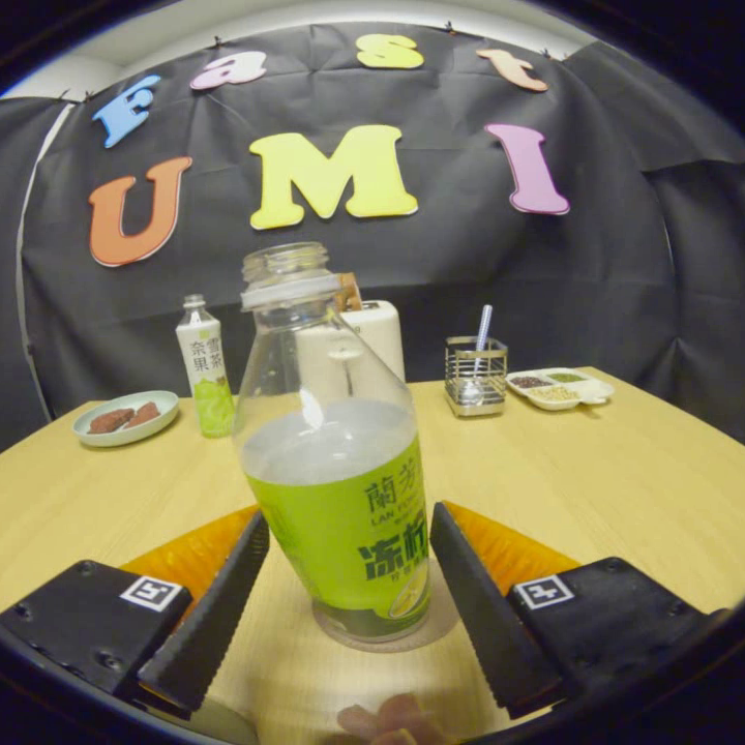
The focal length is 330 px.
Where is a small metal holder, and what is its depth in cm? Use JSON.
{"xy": [474, 368], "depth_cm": 41.4}
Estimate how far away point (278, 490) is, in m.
0.100
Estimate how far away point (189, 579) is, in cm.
7.8
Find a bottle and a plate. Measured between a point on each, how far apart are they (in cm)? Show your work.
Bottle: at (327, 415), depth ≈ 10.4 cm
Plate: at (124, 436), depth ≈ 37.8 cm
Offset in the image plane ≈ 31.9 cm
Depth offset = 37.8 - 10.4 = 27.4 cm
Total distance = √(offset in the image plane² + depth offset²) = √(31.9² + 27.4²) = 42.1 cm
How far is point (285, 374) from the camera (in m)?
0.108
